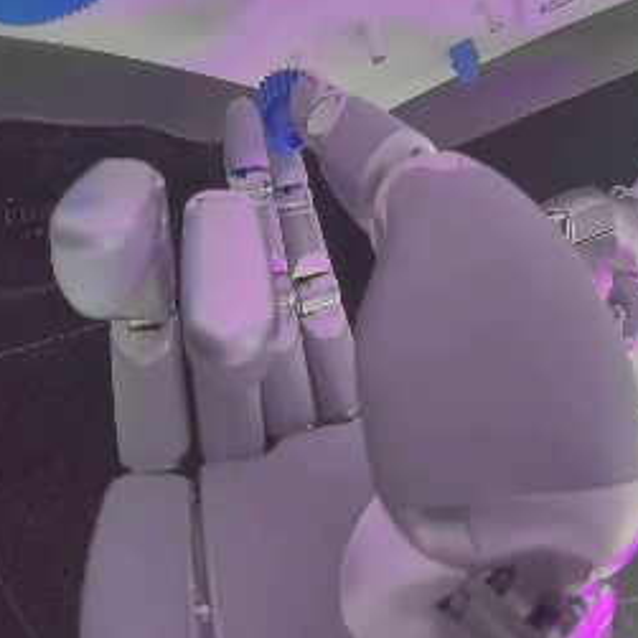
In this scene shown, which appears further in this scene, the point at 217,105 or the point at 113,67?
the point at 217,105

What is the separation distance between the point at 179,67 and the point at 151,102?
0.123ft

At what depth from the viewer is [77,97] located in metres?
0.144

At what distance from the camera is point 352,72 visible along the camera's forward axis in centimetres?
21.1

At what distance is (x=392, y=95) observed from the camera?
0.274m

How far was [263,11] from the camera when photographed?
0.127 meters

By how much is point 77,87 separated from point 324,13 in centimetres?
13.1

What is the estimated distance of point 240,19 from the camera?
0.128m

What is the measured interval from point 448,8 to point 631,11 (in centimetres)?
21.9

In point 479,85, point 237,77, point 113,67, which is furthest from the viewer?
point 479,85

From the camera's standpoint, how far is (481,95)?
1.105 ft

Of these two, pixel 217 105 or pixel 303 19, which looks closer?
pixel 303 19

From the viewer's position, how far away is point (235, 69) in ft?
0.557

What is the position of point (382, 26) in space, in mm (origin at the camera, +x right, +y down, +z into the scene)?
(33, -133, 163)

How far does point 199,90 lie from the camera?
181 millimetres

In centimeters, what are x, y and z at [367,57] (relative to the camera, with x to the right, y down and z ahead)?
(2.9, -13.7, 19.4)

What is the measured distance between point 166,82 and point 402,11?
0.137 metres
